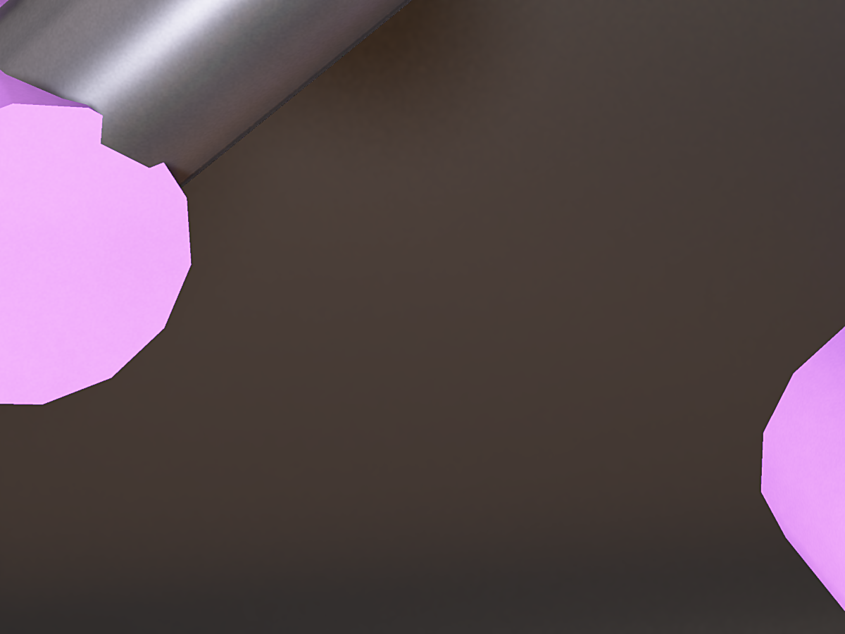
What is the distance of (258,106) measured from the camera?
1.914ft

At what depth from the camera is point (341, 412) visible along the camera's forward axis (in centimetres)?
84.2

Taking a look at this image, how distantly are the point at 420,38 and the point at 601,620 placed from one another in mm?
201

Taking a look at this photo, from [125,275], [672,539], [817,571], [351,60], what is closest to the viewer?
[125,275]

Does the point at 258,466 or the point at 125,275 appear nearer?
the point at 125,275

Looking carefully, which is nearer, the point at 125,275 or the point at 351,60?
the point at 125,275

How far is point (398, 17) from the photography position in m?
0.76

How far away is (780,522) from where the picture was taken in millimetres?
646

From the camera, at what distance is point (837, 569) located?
612mm

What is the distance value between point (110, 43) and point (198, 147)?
30 mm

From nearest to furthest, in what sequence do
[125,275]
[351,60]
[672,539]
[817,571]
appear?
[125,275], [817,571], [351,60], [672,539]

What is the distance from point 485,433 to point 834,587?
226mm

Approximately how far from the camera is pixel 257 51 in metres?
0.57

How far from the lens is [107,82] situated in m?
0.57

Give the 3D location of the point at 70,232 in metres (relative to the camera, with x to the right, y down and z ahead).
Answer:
(-0.071, -0.017, 0.587)

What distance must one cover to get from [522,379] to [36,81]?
0.27 m

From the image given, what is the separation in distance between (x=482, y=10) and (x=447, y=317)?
3.91 inches

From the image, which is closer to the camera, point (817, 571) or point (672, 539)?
point (817, 571)

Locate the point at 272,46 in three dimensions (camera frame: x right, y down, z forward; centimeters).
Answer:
(-2.9, -5.2, 56.9)

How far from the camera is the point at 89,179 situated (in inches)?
22.97

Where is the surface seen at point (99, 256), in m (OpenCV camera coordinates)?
(-0.065, -0.012, 0.592)

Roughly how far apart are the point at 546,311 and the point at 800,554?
0.18m

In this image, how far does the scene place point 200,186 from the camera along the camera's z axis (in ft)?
2.64
